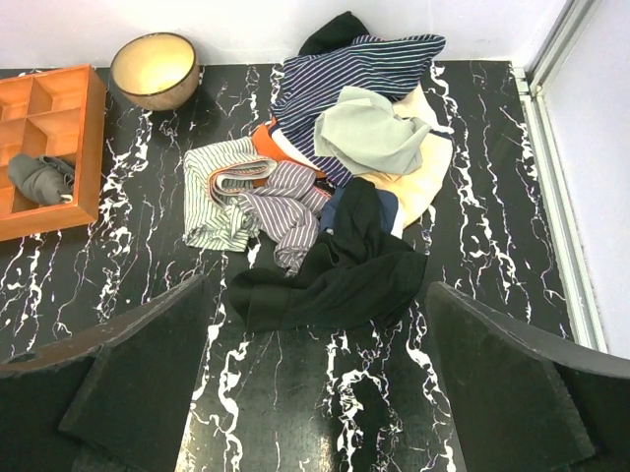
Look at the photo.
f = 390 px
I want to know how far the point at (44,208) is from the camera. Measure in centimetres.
The camera is 49.2cm from the point at (44,208).
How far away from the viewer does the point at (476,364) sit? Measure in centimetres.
Somewhere near 10.1cm.
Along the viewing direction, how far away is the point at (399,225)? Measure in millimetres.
Roughly 477mm from the viewpoint.
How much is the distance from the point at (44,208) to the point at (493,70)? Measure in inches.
Roughly 26.9in.
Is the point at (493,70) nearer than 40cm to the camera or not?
no
